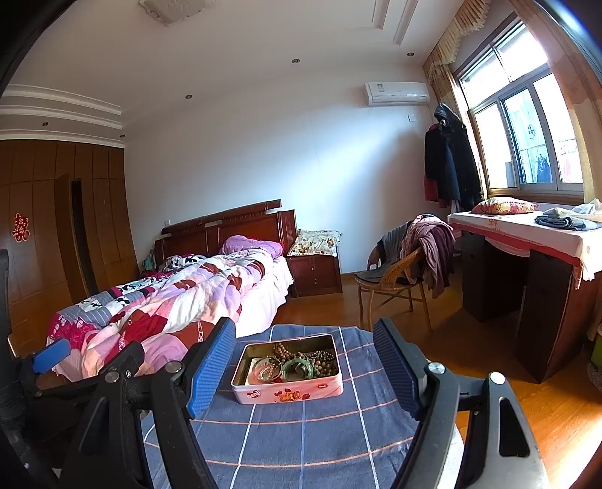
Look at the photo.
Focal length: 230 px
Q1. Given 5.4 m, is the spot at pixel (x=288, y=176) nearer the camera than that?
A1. Yes.

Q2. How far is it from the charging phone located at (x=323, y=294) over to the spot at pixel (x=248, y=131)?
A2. I can't answer that: there isn't a charging phone in the photo.

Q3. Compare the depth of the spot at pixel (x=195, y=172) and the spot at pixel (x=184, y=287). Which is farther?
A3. The spot at pixel (x=195, y=172).

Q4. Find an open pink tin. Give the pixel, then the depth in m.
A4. (x=289, y=391), 0.3 m

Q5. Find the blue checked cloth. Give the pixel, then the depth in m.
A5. (x=301, y=436), 0.3 m

